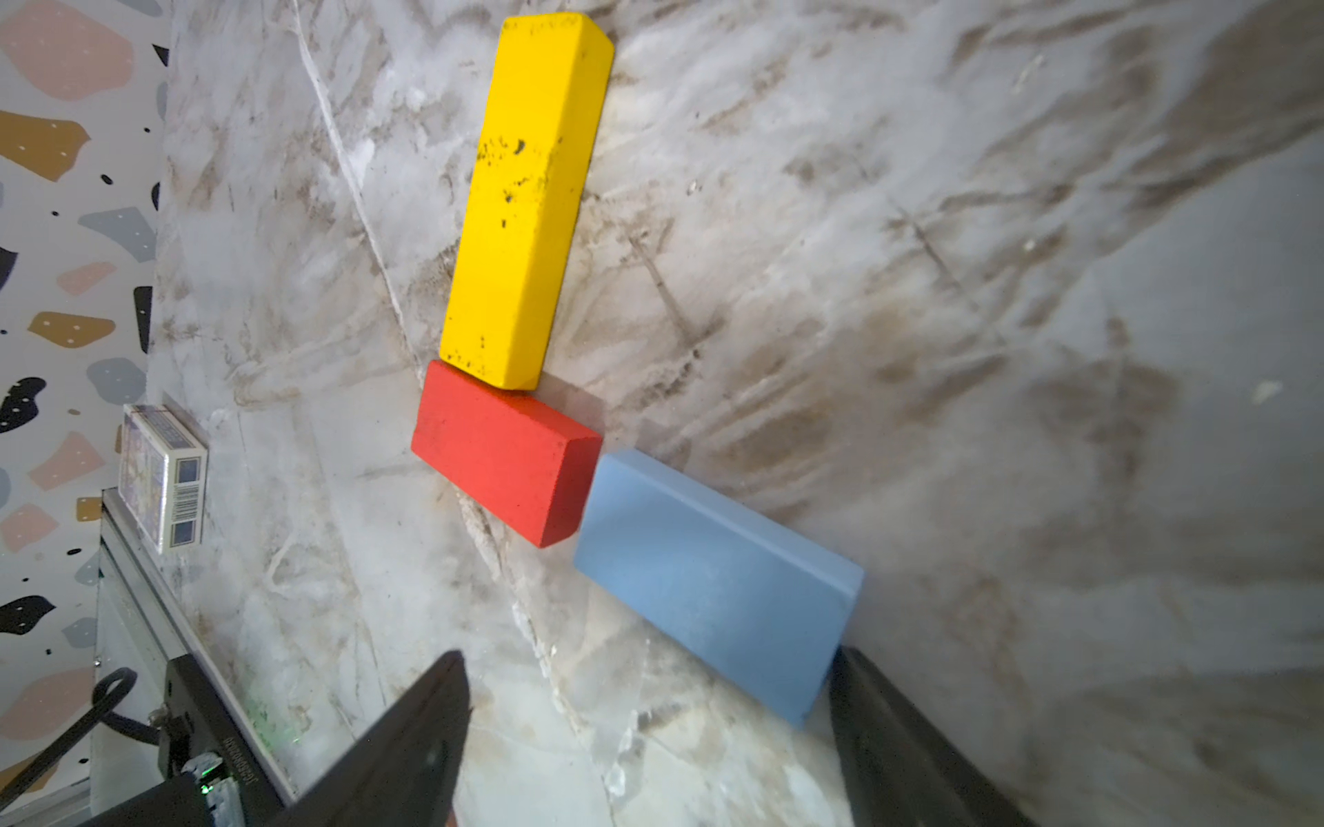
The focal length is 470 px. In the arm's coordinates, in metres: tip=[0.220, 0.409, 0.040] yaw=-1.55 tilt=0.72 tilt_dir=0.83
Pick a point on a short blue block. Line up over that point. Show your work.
Short blue block: pixel (715, 580)
Spot straight below the gripper: (703, 634)
Error right in the image ≈ 0.010 m
Error up in the image ≈ 0.019 m
Image right, in the arm's axes = (cos(yaw), sin(yaw)) = (cos(-1.55), sin(-1.55)) = (0.021, -1.000)
Image up, in the arm's axes = (-sin(yaw), cos(yaw)) = (1.000, 0.021)
Move = error right · image right + error up · image up = 0.010 · (0.021, -1.000) + 0.019 · (1.000, 0.021) = (0.019, -0.010) m
Target = tip + move = (0.220, 0.409) + (0.019, -0.010) = (0.239, 0.399) m
Distance to move = √(0.019² + (-0.010)²) = 0.021 m
Lined up to begin with (within 0.02 m)? 0.021 ≥ 0.02, so no
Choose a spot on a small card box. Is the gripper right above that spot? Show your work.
Small card box: pixel (163, 487)
Spot straight below the gripper: (703, 634)
Error right in the image ≈ -0.327 m
Error up in the image ≈ 0.011 m
Image right, in the arm's axes = (cos(yaw), sin(yaw)) = (cos(-1.55), sin(-1.55)) = (0.021, -1.000)
Image up, in the arm's axes = (-sin(yaw), cos(yaw)) = (1.000, 0.021)
Move = error right · image right + error up · image up = -0.327 · (0.021, -1.000) + 0.011 · (1.000, 0.021) = (0.004, 0.327) m
Target = tip + move = (0.220, 0.409) + (0.004, 0.327) = (0.224, 0.736) m
Distance to move = √(0.004² + 0.327²) = 0.327 m
Lined up (within 0.02 m)? 0.327 ≥ 0.02, so no
